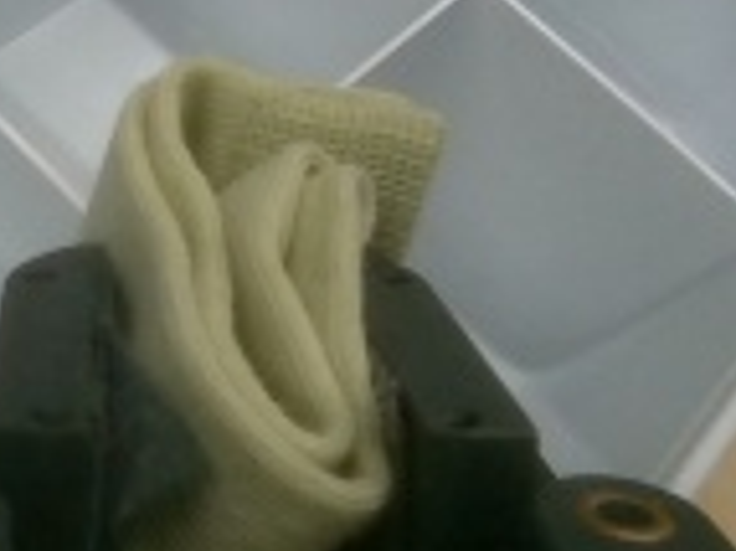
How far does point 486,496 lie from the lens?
0.078 meters

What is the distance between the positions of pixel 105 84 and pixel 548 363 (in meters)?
0.098

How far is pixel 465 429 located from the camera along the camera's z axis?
0.080m

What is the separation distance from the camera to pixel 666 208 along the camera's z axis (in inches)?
7.44

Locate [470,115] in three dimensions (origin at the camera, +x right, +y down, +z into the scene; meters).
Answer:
(0.016, -0.027, 0.199)

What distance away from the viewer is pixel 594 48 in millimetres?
266

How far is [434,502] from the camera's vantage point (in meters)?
0.078

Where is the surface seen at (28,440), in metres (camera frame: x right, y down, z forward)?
(-0.022, 0.011, 0.070)

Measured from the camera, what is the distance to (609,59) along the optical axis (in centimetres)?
26.5

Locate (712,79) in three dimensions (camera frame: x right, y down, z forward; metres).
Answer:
(0.069, -0.041, 0.255)

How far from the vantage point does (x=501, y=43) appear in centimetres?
18.7

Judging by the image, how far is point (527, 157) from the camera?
198 mm

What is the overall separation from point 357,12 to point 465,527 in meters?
0.137

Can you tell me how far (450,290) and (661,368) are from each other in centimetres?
5.4

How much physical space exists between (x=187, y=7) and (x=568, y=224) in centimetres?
8.6

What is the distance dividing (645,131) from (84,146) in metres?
0.096

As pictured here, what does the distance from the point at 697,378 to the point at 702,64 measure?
11.1 centimetres

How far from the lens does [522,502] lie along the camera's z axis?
0.253 feet
